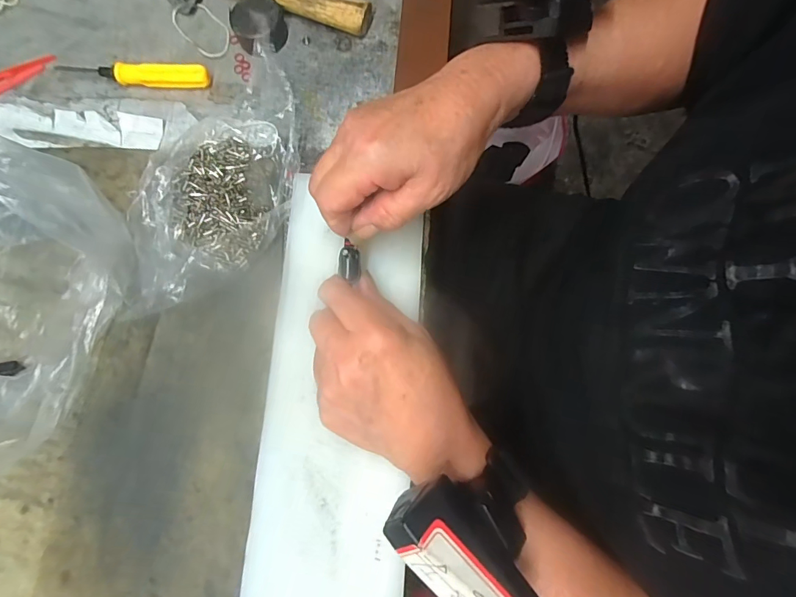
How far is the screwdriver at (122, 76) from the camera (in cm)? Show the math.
Edge pixels: (54, 69), (209, 71)
True size across the line of sight: about 11.8 cm
Apparent size = sqrt((209 - 54)^2 + (71 - 69)^2) = 155 px
Focal length: about 430 px
Distance from the camera = focal length * true size / apparent size = 430 * 11.8 / 155 = 32.7 cm
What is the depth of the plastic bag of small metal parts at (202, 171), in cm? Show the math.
Edge pixels: (271, 55), (129, 316)
True size across the line of sight: about 20.6 cm
Apparent size = sqrt((271 - 129)^2 + (316 - 55)^2) = 297 px
Distance from the camera = focal length * true size / apparent size = 430 * 20.6 / 297 = 29.8 cm
